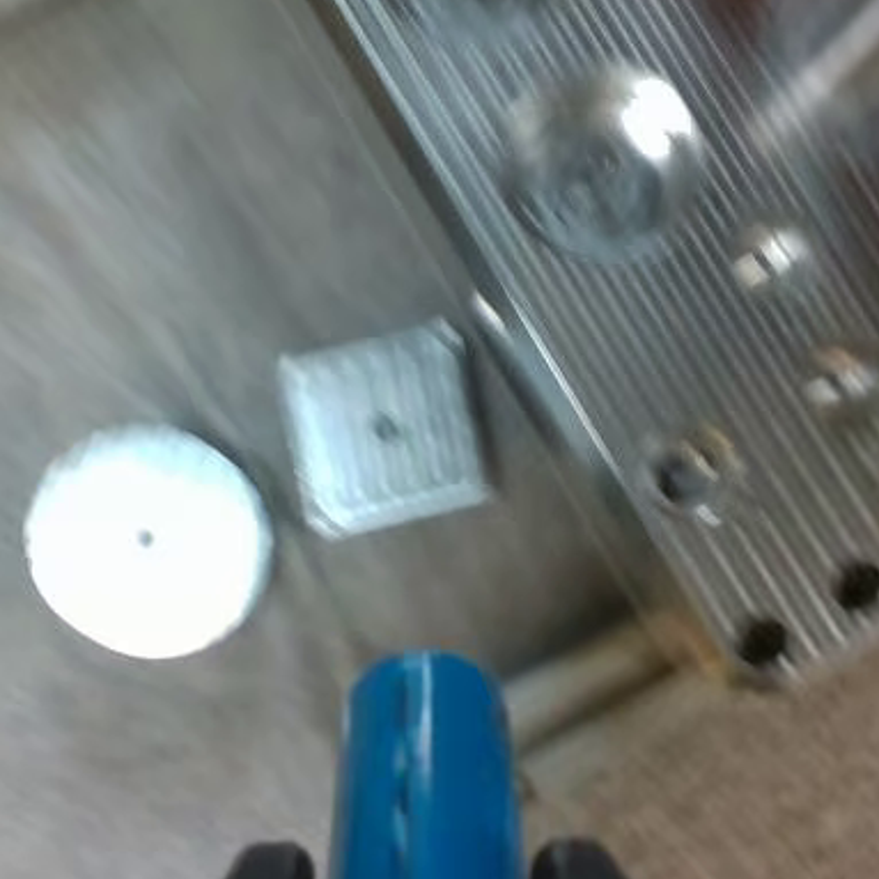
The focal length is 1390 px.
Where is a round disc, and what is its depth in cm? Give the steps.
Location: (150, 542)
Edge pixels: (39, 486), (259, 596)
Span in pixels = sqrt((259 - 39)^2 + (596 - 486)^2) = 246 px
Physical span ≈ 5.3 cm
Distance = focal length * physical span / span in pixels = 1390 * 5.3 / 246 = 29.9 cm
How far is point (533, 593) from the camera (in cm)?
33.3
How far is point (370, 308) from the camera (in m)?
0.336
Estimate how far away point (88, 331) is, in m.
0.334
